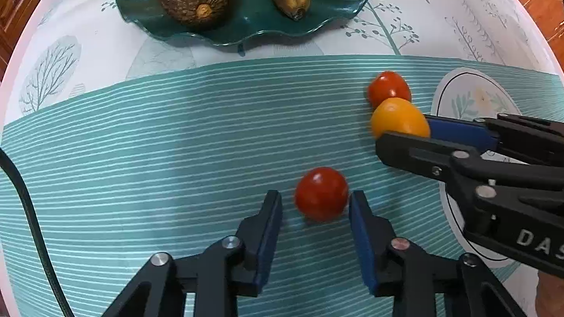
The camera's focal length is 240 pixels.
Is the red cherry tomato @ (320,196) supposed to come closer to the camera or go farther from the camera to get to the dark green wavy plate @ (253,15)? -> Farther.
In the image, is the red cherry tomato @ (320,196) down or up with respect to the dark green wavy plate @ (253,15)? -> Down.
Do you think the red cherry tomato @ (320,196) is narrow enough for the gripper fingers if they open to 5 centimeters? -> Yep.
